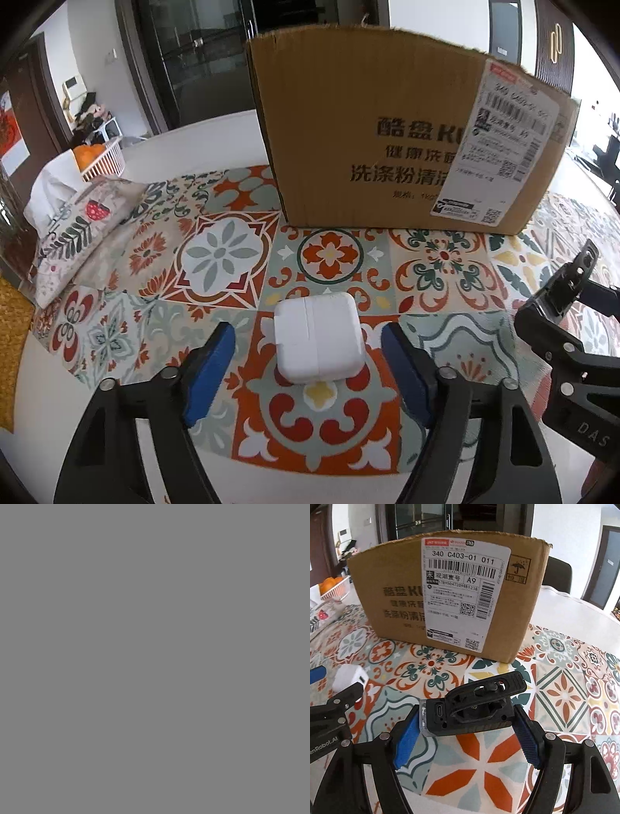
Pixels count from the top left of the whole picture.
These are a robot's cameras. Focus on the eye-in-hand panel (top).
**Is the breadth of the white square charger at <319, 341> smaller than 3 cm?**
No

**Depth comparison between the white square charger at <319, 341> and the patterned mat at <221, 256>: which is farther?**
patterned mat

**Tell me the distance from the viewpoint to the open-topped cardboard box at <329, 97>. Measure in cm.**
10.8

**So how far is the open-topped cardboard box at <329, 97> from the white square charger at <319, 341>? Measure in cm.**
13.0

